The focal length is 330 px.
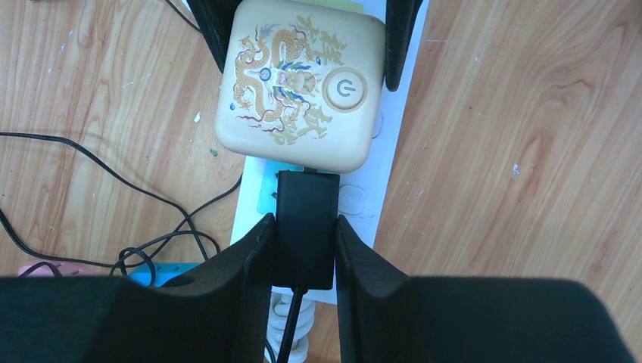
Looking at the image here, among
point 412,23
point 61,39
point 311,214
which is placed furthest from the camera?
point 61,39

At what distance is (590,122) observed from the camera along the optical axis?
0.22 meters

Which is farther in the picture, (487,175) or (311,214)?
(487,175)

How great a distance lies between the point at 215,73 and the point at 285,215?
126 mm

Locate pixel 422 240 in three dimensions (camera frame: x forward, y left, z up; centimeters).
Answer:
(23.2, -7.4, -4.3)

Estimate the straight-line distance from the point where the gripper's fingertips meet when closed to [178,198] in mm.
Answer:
118

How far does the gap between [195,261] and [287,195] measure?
0.14 m

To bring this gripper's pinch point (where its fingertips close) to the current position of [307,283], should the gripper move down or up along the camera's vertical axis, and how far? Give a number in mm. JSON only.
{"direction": "down", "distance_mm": 22}

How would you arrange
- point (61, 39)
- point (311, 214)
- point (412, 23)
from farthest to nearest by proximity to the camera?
point (61, 39), point (311, 214), point (412, 23)

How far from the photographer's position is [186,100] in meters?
0.21

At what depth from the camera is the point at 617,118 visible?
218mm

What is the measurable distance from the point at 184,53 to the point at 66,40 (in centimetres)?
7.5

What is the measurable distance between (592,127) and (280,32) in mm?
228

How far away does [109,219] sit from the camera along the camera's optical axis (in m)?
0.23

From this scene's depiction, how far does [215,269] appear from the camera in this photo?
8.5cm

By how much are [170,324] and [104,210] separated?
8.61 inches

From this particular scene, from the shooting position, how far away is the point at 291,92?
0.359ft

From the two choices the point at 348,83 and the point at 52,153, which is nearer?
the point at 348,83

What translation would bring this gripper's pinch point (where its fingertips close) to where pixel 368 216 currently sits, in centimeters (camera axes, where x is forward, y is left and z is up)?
(1.1, -3.0, 0.1)

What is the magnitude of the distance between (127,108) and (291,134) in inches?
6.24

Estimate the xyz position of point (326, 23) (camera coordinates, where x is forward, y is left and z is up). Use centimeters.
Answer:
(10.8, -0.3, 5.2)

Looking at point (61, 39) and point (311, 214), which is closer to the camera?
point (311, 214)

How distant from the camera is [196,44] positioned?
0.21m

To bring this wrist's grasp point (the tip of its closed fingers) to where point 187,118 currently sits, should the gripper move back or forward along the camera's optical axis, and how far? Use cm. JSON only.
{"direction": "forward", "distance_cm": 6.6}

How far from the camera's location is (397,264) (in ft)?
0.77

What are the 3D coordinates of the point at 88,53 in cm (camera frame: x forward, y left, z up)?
(20.6, 14.7, 8.1)

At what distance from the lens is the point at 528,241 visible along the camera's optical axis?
23.3 cm
